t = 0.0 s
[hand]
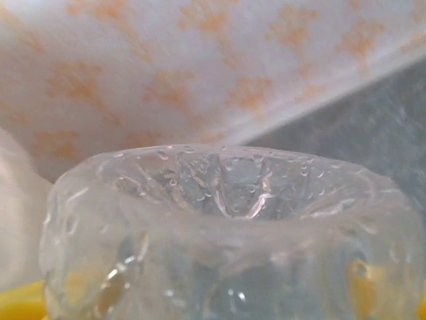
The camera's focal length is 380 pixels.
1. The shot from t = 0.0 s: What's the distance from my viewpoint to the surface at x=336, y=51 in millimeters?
I'd say 427 millimeters.
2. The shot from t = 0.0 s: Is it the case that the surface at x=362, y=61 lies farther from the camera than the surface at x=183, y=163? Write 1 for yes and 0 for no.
1
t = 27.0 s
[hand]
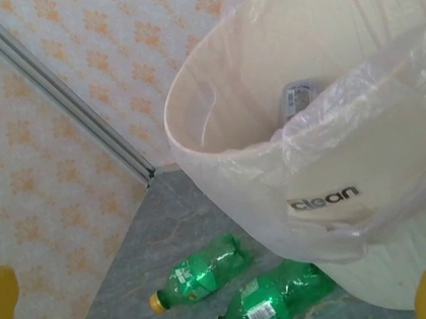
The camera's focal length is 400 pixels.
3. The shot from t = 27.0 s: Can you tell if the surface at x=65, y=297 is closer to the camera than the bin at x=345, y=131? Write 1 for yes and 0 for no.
0
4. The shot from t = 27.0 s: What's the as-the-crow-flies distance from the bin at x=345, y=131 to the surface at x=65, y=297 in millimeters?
Close to 753 millimeters.
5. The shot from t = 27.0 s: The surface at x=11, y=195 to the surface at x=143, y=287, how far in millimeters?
Approximately 304 millimeters.
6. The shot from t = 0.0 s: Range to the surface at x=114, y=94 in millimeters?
I'd estimate 394 millimeters.
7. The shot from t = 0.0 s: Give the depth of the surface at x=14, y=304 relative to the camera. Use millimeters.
73 millimeters, roughly.
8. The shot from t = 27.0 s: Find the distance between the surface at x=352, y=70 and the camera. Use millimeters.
About 204 millimeters.
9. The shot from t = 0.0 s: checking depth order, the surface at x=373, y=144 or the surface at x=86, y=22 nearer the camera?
the surface at x=86, y=22
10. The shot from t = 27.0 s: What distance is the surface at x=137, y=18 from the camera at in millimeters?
I'd say 629 millimeters.
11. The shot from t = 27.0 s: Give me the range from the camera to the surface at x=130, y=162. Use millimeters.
It's roughly 942 millimeters from the lens.
